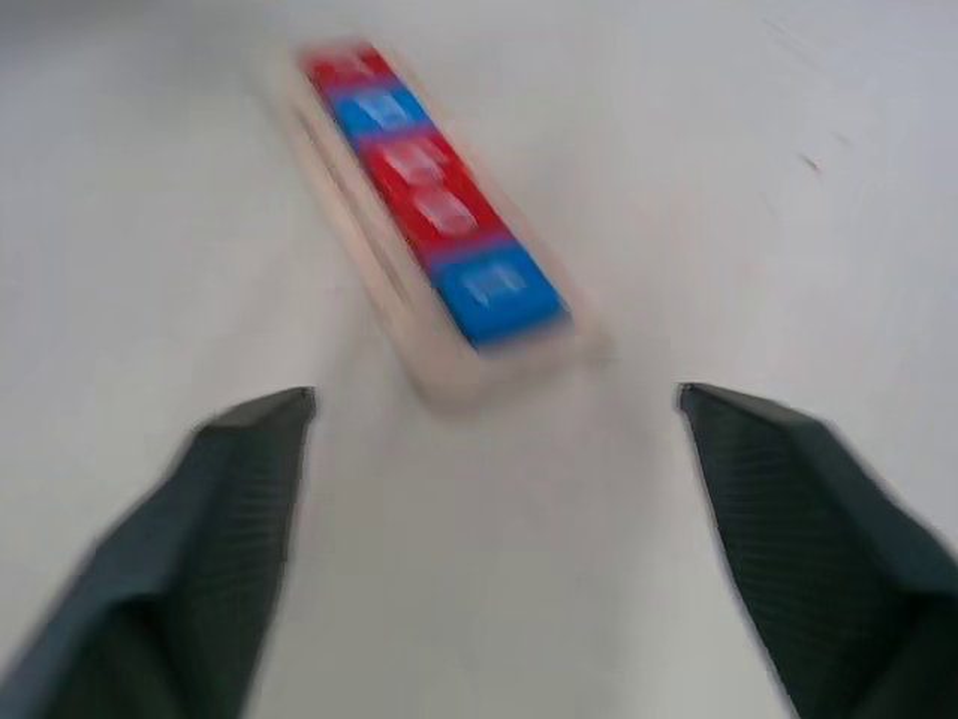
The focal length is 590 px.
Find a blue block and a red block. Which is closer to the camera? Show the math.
Blue block: at (497, 295), depth: about 17.7 cm
Red block: at (351, 66), depth: about 24.0 cm
Comparison: 17.7 < 24.0
Closer to the camera: blue block
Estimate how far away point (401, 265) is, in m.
0.19
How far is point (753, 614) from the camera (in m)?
0.08
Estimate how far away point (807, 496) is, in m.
0.07
